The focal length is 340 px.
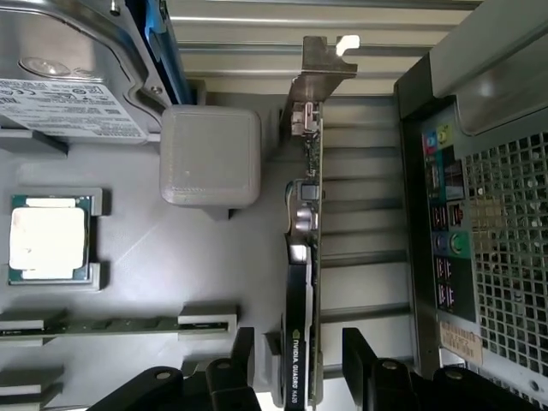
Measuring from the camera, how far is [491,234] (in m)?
0.180

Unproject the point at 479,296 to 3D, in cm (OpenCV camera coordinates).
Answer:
(11.9, 5.0, 19.1)

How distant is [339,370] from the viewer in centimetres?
24.2

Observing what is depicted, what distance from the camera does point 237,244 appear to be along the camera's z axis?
232 millimetres

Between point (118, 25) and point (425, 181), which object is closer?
point (118, 25)

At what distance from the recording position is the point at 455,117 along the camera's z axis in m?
0.204

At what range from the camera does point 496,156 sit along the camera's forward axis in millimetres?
174

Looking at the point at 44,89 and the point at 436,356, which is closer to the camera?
the point at 44,89

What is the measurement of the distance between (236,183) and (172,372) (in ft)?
0.194

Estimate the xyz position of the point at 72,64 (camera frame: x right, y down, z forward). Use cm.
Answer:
(-7.1, -5.1, 11.8)

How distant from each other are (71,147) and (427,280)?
0.258 meters

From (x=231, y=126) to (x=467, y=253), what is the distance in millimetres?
172

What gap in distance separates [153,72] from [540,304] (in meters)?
0.197

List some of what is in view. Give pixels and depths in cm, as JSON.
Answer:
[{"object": "tray", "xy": [155, 258], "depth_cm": 22.4}]

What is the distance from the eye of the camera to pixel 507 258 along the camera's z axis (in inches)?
6.76

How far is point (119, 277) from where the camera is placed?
22.0cm

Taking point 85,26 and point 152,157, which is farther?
point 152,157

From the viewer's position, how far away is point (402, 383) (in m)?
0.095
